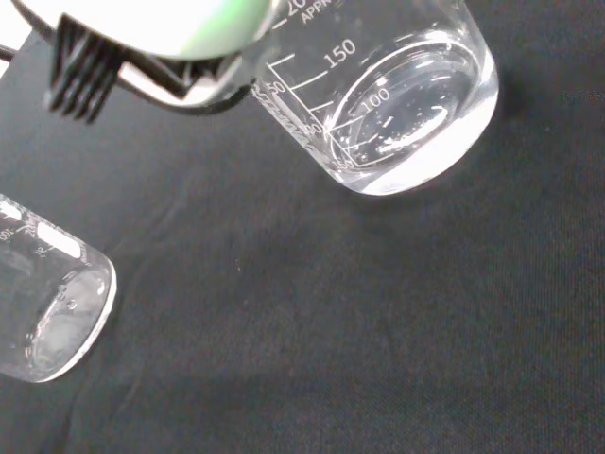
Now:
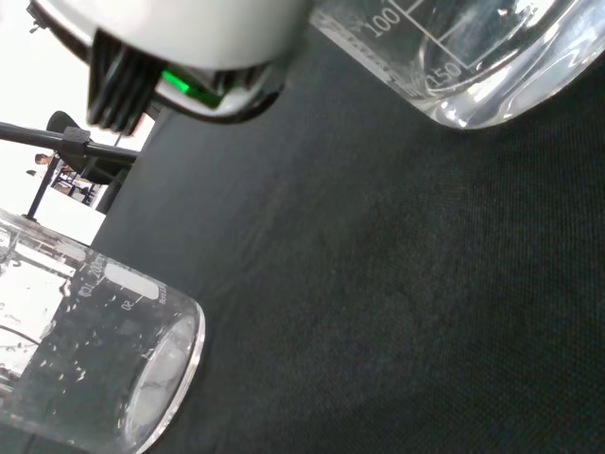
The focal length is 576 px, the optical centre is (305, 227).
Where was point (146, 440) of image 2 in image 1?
[57, 370]
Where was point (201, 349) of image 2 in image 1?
[113, 301]
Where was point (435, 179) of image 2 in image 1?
[324, 222]
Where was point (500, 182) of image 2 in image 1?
[366, 243]
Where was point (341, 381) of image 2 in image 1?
[240, 356]
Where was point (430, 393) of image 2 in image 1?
[301, 378]
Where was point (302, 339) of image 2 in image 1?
[210, 316]
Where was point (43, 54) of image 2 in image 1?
out of view
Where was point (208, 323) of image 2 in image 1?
[119, 279]
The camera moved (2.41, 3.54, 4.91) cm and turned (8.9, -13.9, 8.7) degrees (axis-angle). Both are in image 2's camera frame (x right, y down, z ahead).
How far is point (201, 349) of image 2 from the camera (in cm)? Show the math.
In image 1: (113, 301)
Lens distortion: small
Corrected for the turn = (113, 301) rotated by (-8.9, 13.9, -8.7) degrees = (275, 407)
Parallax in x = 275 - 201 = 74 px
Pixels from centre = 275 - 305 = -30 px
Depth = (focal length * move right - pixels from centre * move ahead) / parallax = (576 * 2.41 - (-30) * 4.91) / 74 = (1388.16 - (-147.3)) / 74 = 1535.46 / 74 = 20.7 cm
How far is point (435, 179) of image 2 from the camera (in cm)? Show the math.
In image 1: (324, 222)
Lens distortion: small
Corrected for the turn = (324, 222) rotated by (-8.9, 13.9, -8.7) degrees = (475, 300)
Parallax in y = 300 - 179 = 121 px
Pixels from centre = 300 - 227 = 73 px
Depth = (focal length * move down - pixels from centre * move ahead) / parallax = (576 * 3.54 - 73 * 4.91) / 121 = (2039.04 - 358.43) / 121 = 1680.61 / 121 = 13.9 cm
